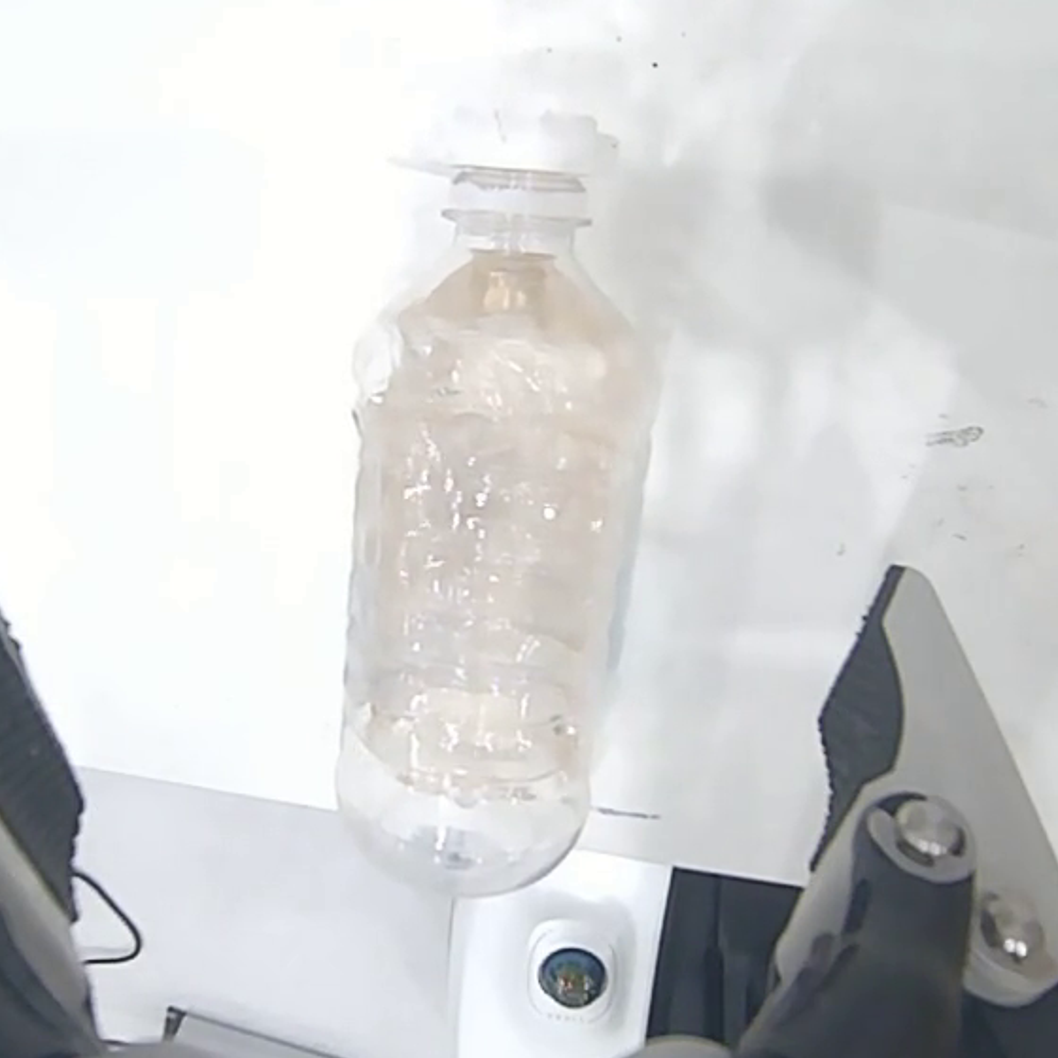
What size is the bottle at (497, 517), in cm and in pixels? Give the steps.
True size ≈ 17.1 cm
Endpoints: (481, 891), (515, 140)
Apparent size = √((515 − 481)² + (891 − 140)²) = 752 px
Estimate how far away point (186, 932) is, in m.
1.187
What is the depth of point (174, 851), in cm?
114.8
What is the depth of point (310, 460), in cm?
25.4
